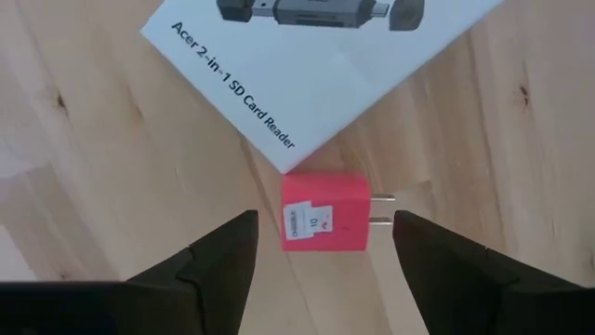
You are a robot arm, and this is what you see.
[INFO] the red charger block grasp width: 1.5in
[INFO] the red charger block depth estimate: 5.1in
